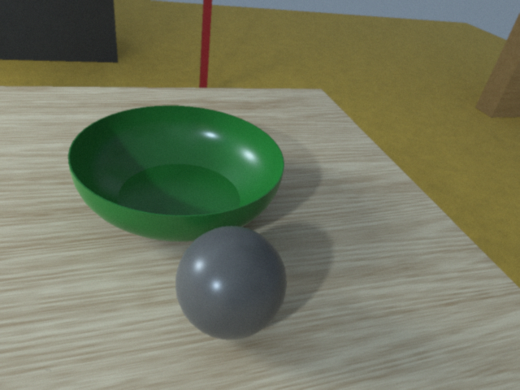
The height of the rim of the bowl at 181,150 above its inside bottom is 4.6 cm.
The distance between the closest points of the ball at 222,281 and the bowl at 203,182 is 1.3 cm.
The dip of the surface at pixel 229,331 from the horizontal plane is 84 deg.
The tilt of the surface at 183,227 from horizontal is 83 deg.
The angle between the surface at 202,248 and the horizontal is 36 deg.
